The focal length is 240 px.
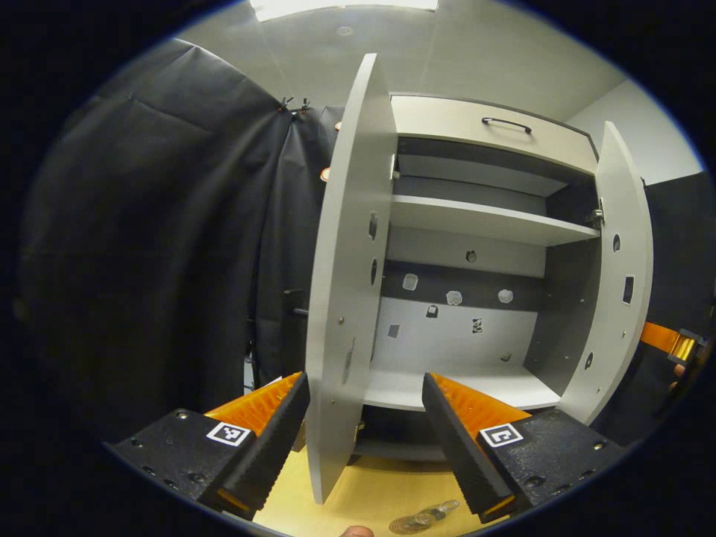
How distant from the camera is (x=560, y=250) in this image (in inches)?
18.50

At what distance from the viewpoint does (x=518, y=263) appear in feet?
1.883

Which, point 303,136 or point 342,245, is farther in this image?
point 303,136

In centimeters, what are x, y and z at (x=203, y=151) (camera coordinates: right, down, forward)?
(-38.7, -33.0, 43.5)

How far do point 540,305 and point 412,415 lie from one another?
521 millimetres

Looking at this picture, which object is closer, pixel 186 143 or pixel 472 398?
pixel 472 398

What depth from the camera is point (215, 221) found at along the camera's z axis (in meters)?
0.546

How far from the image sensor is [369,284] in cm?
28.8

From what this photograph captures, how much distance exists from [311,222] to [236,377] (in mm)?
648

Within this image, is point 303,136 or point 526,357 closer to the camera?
point 526,357

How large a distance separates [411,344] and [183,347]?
638 mm

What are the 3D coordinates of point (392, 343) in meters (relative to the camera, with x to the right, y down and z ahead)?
(0.100, 0.248, 0.659)

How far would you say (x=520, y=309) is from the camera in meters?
0.562

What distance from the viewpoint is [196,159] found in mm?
422

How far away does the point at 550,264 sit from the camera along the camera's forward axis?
51.6cm

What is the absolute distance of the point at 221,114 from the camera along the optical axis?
0.435 m

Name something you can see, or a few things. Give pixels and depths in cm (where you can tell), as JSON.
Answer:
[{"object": "light wooden tabletop", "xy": [377, 492]}, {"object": "dark handle", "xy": [502, 123], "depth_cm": 33.6}, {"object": "white cabinet", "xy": [466, 224], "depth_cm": 50.3}]

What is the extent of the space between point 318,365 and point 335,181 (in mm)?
152
